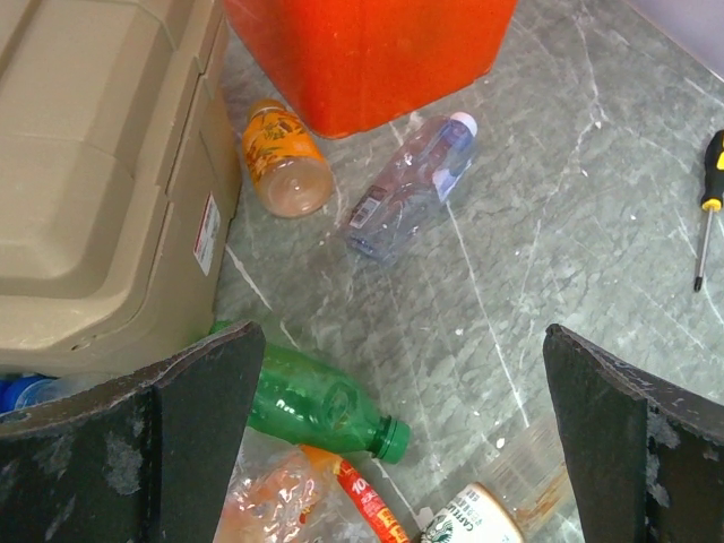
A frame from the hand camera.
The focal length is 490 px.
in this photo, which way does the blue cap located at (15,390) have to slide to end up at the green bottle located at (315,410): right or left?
right
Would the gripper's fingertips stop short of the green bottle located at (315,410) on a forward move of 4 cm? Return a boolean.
true
